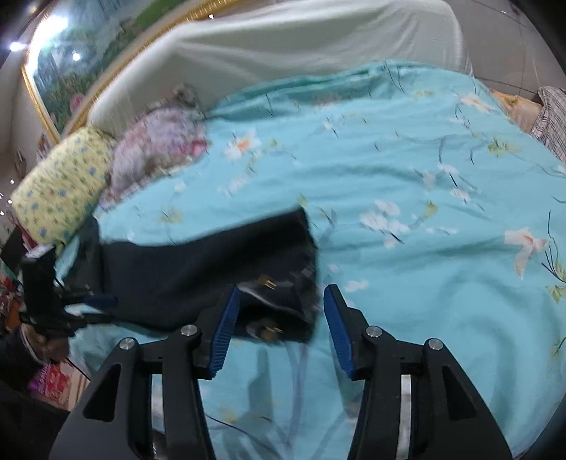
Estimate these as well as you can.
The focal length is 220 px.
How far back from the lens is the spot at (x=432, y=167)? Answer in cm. I'd estimate 21.1 cm.
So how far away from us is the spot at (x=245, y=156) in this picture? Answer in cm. It's roughly 43.1 cm from the lens.
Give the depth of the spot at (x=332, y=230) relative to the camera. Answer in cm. Looks like 20.9 cm.
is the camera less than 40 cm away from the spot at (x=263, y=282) yes
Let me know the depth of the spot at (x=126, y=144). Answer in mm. Around 568 mm.
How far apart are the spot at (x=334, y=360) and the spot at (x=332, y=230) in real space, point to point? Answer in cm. My estimate is 12.1 cm.
